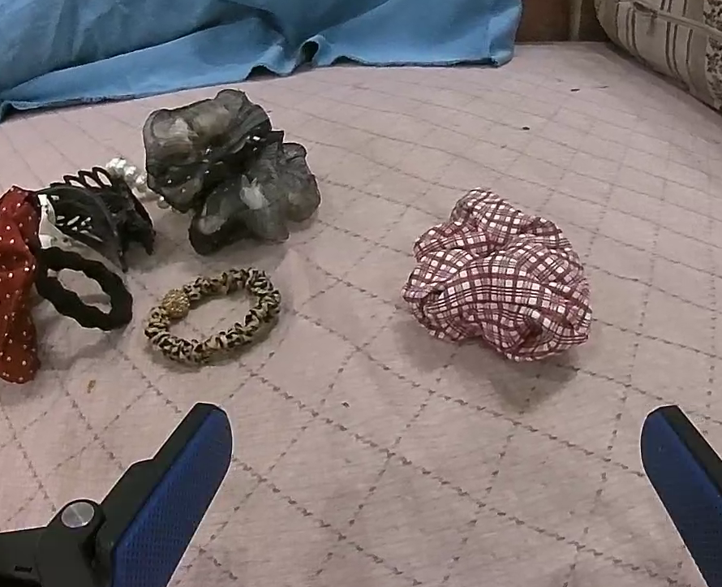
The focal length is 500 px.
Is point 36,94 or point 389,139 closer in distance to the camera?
point 389,139

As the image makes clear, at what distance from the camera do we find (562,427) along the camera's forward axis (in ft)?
0.540

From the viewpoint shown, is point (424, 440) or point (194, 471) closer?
point (194, 471)

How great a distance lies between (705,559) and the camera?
66 mm

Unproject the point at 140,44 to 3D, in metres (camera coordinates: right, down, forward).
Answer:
(-0.273, -0.285, 0.499)

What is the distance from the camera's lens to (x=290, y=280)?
24.2 cm

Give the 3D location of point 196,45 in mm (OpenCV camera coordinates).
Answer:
(-198, -277, 502)

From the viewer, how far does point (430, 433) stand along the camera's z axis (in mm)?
173

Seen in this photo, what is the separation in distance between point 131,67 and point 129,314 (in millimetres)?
405

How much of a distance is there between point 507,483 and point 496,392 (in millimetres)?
39

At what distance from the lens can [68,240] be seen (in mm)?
263

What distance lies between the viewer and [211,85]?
47.8 cm

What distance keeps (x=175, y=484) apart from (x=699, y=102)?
0.564m

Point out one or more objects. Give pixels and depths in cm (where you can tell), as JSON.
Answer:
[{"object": "grey sheer scrunchie", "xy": [231, 169], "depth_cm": 25.8}, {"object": "red-checked scrunchie", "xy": [499, 274], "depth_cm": 17.4}, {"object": "leopard-print band", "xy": [213, 316]}]

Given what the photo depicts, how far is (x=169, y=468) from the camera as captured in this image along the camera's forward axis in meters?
0.088

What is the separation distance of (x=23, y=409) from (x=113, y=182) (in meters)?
0.140

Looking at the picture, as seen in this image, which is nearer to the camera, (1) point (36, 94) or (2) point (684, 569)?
(2) point (684, 569)

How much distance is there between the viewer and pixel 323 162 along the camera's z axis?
0.328 metres
